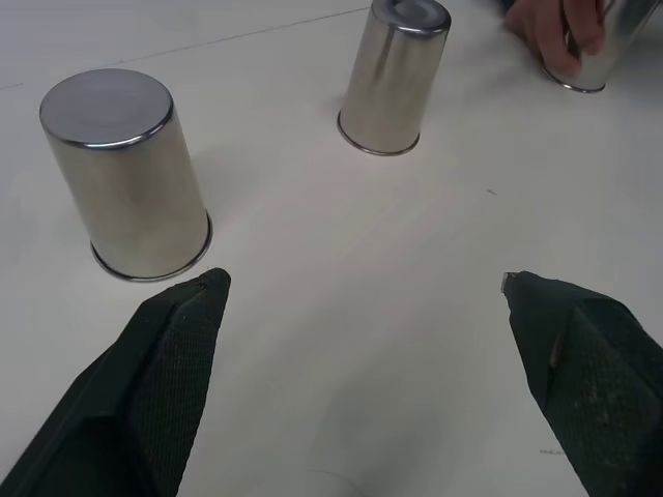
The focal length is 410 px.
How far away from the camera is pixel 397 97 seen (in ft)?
0.799

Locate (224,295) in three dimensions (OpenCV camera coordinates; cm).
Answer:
(-2.7, 1.1, 10.2)

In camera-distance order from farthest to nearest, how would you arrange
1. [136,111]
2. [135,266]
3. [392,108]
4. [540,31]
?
[540,31] > [392,108] > [135,266] > [136,111]

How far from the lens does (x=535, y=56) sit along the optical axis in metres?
0.371

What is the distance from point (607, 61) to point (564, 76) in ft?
0.112

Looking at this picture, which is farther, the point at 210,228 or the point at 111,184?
the point at 210,228

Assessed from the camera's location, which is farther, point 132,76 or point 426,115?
point 426,115

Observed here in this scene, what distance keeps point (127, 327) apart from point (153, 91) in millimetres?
122

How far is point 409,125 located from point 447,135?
1.71 inches

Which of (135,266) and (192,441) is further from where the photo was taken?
(135,266)

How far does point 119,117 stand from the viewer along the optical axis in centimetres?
14.9

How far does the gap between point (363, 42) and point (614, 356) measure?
22.3cm

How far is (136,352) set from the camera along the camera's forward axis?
63 millimetres

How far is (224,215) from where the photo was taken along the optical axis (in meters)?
0.229

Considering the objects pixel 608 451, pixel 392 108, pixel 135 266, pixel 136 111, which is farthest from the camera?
pixel 392 108

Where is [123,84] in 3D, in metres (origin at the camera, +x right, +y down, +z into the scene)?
(-0.081, -0.065, 0.157)

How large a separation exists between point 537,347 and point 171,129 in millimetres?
145

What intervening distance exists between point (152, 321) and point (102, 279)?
0.502ft

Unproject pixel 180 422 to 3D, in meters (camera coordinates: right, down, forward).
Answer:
(-0.027, 0.031, 0.072)

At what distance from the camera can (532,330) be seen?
8.6 cm

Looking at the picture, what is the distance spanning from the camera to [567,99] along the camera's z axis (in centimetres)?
33.9

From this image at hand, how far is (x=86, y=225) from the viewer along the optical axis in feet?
0.595

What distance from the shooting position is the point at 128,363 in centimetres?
6.1
